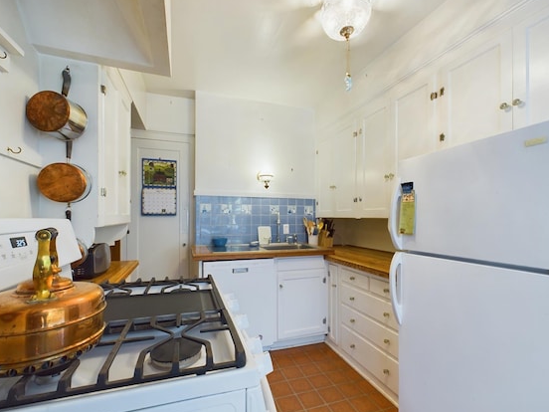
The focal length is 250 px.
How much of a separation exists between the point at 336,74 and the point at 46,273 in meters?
2.54

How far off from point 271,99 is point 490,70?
1.99 metres

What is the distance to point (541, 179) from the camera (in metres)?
0.80

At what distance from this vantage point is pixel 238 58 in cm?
212

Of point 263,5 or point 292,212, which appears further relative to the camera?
point 292,212

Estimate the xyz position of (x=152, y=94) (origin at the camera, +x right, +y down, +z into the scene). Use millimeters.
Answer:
(-1298, -1177, 2686)

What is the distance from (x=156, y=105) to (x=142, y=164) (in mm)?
647

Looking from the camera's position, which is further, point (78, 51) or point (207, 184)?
point (207, 184)

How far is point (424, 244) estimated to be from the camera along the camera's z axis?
3.84 ft

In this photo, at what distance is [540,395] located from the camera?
0.76 m

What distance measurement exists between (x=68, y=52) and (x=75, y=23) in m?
0.13

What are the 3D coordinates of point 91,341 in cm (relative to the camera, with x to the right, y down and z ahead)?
(-37, 28, 49)

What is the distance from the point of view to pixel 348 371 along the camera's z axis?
6.28 feet

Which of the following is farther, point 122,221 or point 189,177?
point 189,177

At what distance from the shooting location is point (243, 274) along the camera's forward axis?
212 centimetres

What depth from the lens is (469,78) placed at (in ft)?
4.65

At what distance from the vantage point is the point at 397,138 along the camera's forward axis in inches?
73.3

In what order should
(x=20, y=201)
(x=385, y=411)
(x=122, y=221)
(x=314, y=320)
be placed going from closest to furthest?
(x=20, y=201), (x=385, y=411), (x=122, y=221), (x=314, y=320)

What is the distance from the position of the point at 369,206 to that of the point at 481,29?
123 cm

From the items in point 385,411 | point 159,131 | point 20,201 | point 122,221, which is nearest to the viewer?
point 20,201

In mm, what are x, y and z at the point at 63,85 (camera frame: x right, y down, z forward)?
(-1022, -578, 1217)

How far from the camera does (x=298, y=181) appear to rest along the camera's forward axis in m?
3.06

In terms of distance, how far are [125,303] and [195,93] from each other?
2.42 m
